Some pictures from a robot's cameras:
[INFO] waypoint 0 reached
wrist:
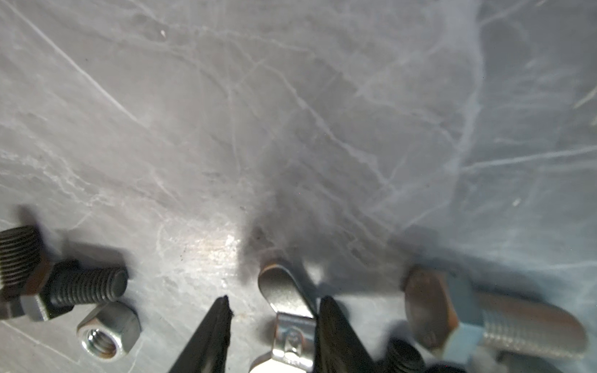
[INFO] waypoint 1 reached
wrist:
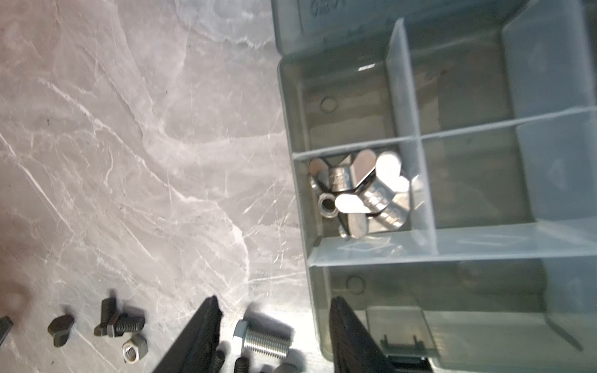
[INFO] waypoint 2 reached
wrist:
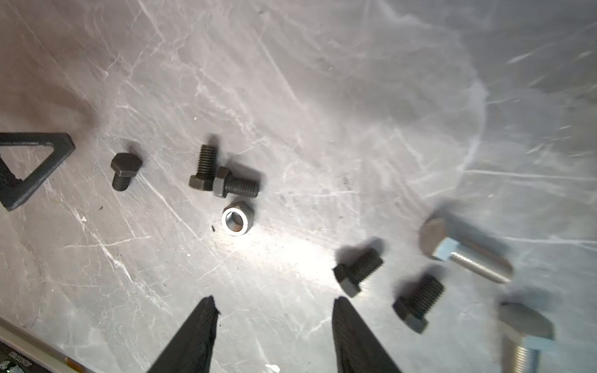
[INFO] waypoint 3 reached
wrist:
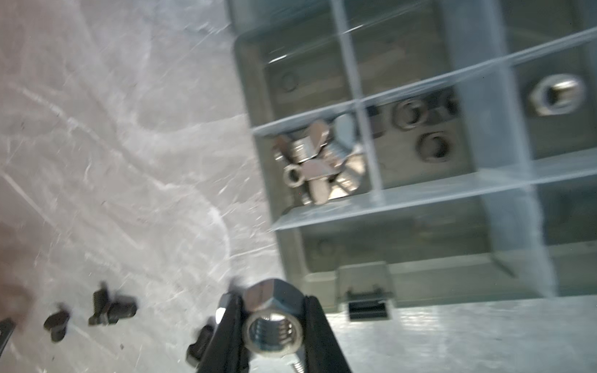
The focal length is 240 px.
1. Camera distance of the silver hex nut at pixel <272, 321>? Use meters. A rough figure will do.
The silver hex nut at pixel <272, 321> sits about 0.08 metres away.
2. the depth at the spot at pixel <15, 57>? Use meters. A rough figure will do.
That's 0.27 metres.
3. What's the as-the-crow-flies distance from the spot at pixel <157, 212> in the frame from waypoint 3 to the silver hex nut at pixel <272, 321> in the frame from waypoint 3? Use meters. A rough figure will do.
Best guess: 0.23 metres.
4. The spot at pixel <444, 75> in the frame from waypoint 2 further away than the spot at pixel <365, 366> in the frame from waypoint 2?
Yep.
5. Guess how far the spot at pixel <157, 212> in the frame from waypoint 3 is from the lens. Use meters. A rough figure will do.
Around 0.26 metres.
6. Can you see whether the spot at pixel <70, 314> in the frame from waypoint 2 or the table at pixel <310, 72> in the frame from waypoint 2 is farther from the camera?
The spot at pixel <70, 314> in the frame from waypoint 2 is the more distant one.
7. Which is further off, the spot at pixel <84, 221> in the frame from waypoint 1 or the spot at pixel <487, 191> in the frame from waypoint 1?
the spot at pixel <84, 221> in the frame from waypoint 1
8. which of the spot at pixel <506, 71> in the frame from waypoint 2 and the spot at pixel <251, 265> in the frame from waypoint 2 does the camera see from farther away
My answer is the spot at pixel <251, 265> in the frame from waypoint 2.
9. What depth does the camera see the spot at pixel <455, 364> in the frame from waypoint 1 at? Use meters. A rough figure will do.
It's about 0.15 metres away.
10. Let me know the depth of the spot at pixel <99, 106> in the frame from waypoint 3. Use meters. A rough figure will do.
Close to 0.25 metres.
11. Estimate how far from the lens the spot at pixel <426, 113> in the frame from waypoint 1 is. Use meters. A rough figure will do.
It's 0.19 metres away.
